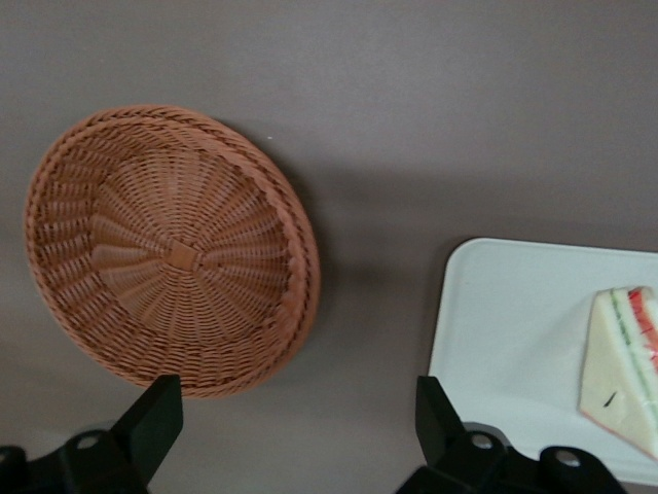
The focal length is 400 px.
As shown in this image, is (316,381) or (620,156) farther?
(316,381)

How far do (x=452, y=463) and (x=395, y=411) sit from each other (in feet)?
1.298

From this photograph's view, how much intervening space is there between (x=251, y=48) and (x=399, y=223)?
212 mm

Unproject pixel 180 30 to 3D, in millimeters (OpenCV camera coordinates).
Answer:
(-138, -202, 360)

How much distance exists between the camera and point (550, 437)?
44.9cm

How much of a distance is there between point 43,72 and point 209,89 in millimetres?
167

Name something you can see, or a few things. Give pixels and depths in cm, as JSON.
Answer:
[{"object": "sandwich", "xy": [626, 365], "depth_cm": 36.5}]

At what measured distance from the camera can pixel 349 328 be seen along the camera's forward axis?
43.6cm

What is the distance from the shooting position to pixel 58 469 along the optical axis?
0.096 m

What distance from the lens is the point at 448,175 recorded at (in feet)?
1.226

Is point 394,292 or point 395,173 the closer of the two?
point 395,173

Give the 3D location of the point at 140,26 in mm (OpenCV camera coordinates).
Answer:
(-175, -207, 362)

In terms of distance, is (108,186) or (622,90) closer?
(622,90)

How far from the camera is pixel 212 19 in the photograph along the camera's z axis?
354 millimetres

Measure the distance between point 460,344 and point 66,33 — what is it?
0.494 metres

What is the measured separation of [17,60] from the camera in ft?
1.265

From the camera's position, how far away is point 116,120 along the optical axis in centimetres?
33.4

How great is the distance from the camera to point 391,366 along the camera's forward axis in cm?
44.6
